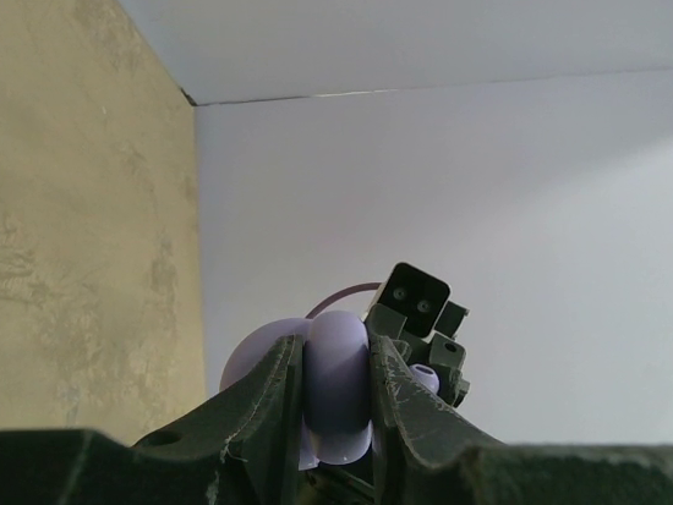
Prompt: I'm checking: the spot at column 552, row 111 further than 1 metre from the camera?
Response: No

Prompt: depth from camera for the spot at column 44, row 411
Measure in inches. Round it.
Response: 14

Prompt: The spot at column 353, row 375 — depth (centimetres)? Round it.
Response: 13

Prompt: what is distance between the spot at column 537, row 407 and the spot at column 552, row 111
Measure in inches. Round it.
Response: 20

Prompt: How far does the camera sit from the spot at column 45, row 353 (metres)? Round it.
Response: 0.37

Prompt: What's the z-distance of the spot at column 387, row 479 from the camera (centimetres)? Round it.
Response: 8

